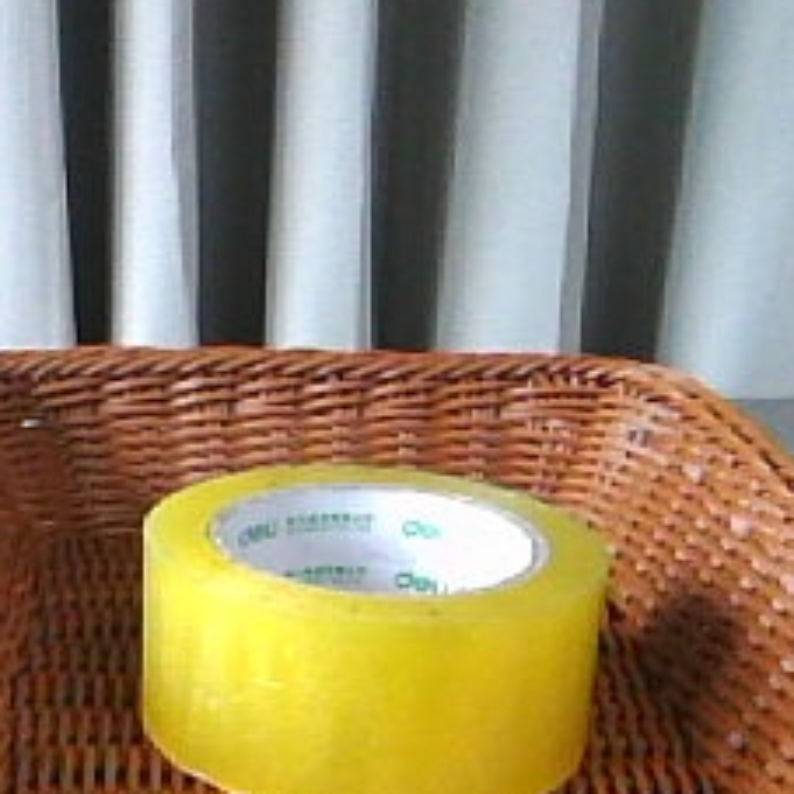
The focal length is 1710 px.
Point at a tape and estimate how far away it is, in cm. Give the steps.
Location: (369, 634)
Edge pixels: (145, 643), (596, 643)
Size in pixels = 596 − 145 = 451 px
Physical size ≈ 10.3 cm
Distance from the camera = focal length × physical size / size in pixels = 1710 × 10.3 / 451 = 39.1 cm
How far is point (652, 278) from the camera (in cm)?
80.0
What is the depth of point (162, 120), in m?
0.738
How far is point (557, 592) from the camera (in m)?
0.378
